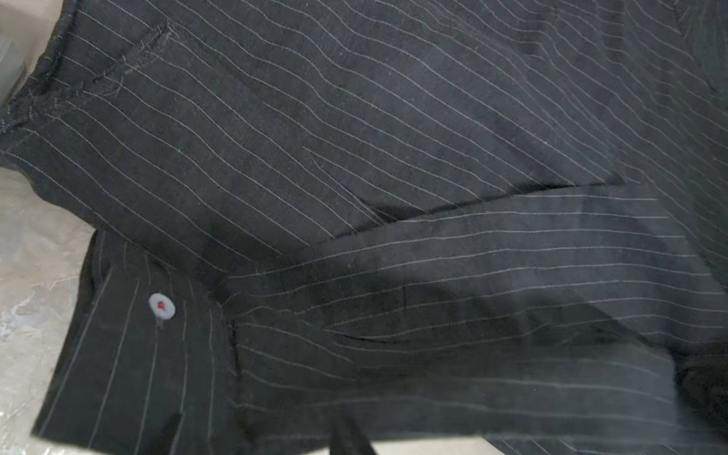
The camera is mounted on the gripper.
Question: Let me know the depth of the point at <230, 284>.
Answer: approximately 204 mm

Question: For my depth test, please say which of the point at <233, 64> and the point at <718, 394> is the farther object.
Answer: the point at <718, 394>

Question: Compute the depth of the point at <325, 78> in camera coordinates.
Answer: approximately 247 mm

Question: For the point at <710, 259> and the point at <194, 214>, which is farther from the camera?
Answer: the point at <710, 259>

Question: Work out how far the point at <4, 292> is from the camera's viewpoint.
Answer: approximately 158 mm

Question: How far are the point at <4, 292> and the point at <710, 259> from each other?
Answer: approximately 523 mm

